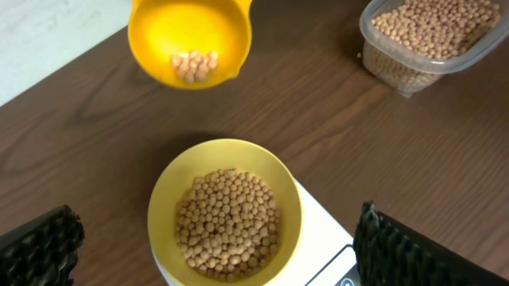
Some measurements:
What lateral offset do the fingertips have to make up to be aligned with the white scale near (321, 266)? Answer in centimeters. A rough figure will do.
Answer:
9 cm to the right.
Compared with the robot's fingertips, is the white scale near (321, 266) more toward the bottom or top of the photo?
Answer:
Bottom.
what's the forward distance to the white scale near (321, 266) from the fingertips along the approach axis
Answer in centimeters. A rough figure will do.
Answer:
10 cm.
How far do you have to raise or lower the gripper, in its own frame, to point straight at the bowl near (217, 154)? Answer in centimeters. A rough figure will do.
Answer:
7 cm down.
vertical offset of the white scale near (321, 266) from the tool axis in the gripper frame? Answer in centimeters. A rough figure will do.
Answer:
15 cm down.
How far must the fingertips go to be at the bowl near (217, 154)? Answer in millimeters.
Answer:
171 mm.
